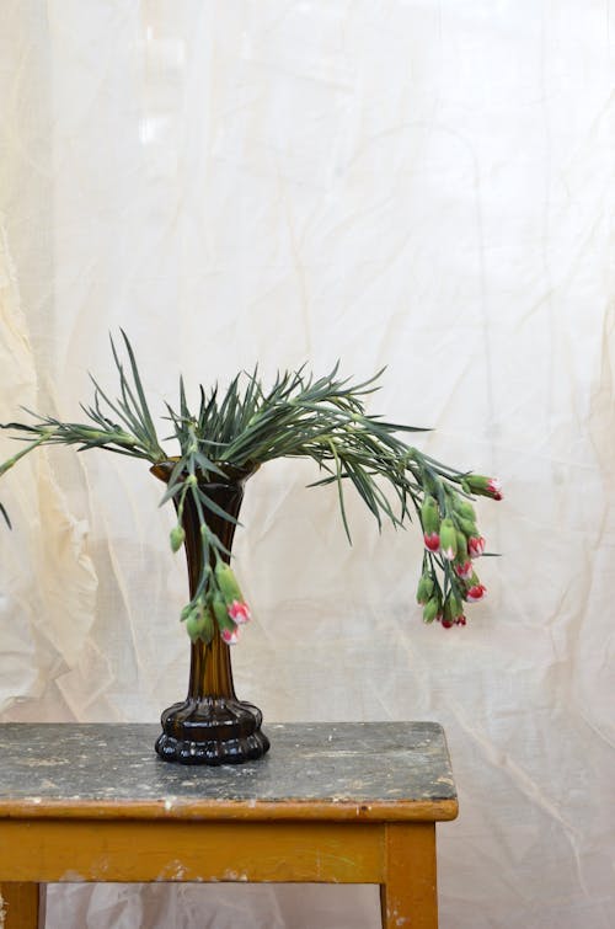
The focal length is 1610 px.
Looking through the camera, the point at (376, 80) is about 5.3 ft away.
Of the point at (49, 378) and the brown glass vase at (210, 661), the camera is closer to the brown glass vase at (210, 661).
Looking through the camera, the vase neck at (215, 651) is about 4.4 ft away.
